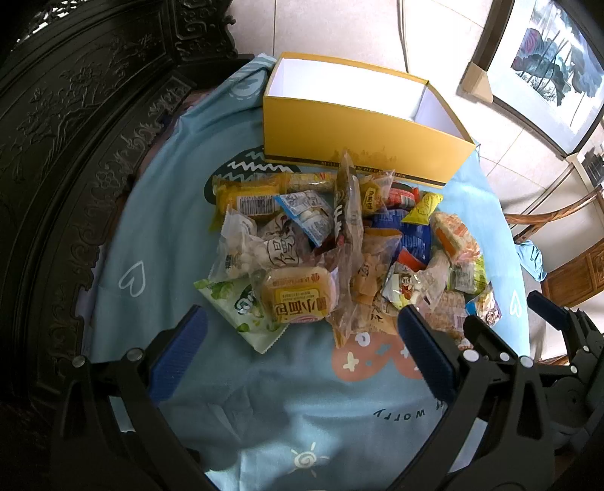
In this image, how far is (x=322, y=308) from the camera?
0.199m

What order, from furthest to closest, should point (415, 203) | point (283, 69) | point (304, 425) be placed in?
point (283, 69)
point (415, 203)
point (304, 425)

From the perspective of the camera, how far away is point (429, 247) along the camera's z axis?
289 mm

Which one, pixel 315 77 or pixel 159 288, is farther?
pixel 315 77

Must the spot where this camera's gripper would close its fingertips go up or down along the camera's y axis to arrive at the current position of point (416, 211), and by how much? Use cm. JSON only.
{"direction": "up", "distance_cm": 7.3}

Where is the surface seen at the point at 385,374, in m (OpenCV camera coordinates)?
(0.096, 0.153, 0.223)

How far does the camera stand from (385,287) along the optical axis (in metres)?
0.241

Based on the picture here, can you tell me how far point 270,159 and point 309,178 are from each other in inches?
3.09

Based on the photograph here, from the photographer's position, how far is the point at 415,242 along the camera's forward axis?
0.273m

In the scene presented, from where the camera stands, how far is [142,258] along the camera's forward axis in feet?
0.843

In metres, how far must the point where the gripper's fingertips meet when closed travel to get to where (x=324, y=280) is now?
0.066

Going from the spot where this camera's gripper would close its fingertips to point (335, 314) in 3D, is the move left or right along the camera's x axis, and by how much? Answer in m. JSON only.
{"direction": "right", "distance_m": 0.034}

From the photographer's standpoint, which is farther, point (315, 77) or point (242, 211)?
point (315, 77)

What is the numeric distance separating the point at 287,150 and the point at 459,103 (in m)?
0.521

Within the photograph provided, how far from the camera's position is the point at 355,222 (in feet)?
0.758

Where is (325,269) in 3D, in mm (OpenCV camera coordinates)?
(21, 24, 203)

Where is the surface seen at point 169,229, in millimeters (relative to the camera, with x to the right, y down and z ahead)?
(-185, -17, 287)

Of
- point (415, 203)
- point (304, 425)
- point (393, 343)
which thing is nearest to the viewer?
point (304, 425)

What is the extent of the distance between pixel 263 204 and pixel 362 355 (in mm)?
212

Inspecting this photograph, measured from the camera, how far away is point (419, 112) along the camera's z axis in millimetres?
430

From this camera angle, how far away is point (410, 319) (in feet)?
0.314

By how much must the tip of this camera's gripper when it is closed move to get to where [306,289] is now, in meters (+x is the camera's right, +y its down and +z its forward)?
(0.005, 0.005, 0.063)

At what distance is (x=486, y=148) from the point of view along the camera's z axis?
543mm

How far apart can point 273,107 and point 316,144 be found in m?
0.084

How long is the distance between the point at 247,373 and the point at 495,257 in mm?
430

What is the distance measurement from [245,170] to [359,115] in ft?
0.621
